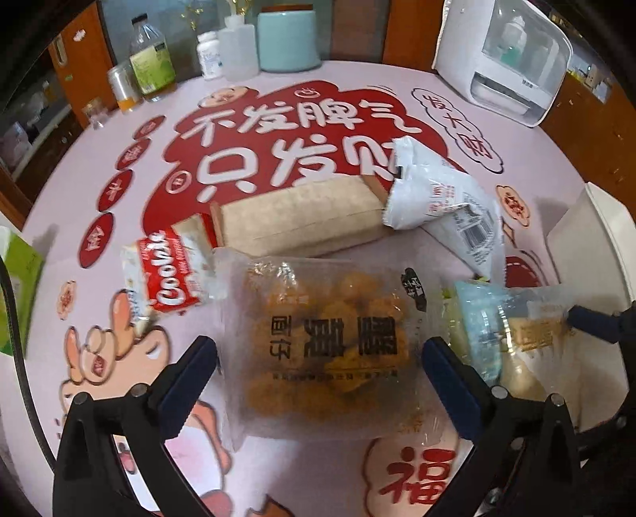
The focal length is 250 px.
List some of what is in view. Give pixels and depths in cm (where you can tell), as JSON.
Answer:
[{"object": "teal canister", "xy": [288, 39]}, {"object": "white appliance", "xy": [512, 59]}, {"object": "pink printed tablecloth", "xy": [119, 167], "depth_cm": 21.4}, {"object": "red cookie packet", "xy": [171, 270], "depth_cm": 13.5}, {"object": "green box", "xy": [16, 278]}, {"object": "long beige pack", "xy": [302, 218], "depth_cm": 15.7}]

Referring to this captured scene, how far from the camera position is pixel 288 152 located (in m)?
0.21

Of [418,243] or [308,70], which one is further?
[308,70]

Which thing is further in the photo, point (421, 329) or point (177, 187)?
point (177, 187)

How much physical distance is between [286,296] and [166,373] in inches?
2.41

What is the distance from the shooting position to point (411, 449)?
107 millimetres

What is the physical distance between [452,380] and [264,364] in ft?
0.25

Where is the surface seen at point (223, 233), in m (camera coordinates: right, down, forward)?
(-0.062, -0.024, 0.153)

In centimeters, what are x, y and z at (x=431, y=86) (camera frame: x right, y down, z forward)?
(21.7, -34.8, 32.8)

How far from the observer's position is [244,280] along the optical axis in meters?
0.12

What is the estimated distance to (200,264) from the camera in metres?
0.14

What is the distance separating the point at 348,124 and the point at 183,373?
268 mm

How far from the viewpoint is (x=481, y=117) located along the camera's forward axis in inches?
11.34

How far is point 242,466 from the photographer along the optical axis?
0.10 metres

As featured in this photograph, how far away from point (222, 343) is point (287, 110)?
26.2cm

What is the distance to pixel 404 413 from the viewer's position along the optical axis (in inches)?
3.56

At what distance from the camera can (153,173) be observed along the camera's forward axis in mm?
202
